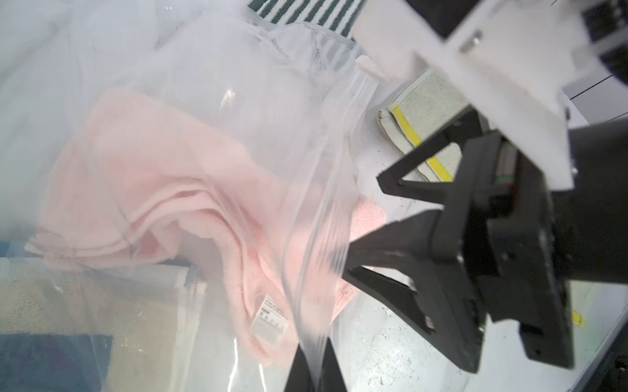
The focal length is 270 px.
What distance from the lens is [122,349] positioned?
0.696 ft

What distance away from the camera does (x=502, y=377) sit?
0.30m

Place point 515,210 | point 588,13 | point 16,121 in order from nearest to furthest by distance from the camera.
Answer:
point 588,13
point 515,210
point 16,121

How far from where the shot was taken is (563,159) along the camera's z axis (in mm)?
87

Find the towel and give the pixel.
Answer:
(156, 189)

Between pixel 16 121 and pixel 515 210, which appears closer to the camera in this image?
pixel 515 210

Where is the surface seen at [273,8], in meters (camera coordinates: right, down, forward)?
(-0.053, -0.227, 0.343)

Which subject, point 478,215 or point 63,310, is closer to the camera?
point 478,215

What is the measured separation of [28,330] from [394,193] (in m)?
0.30

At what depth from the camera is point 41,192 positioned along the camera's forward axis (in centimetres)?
22.4

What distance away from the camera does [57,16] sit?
273 mm

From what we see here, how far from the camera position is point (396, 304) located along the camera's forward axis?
131mm

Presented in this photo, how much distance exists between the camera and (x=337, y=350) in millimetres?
262

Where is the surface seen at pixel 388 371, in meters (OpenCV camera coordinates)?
(0.073, 0.163, 0.269)

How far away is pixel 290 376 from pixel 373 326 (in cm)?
22.7

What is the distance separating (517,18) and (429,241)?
2.53 inches

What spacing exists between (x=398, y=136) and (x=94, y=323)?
35.5cm

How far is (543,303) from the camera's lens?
91 millimetres
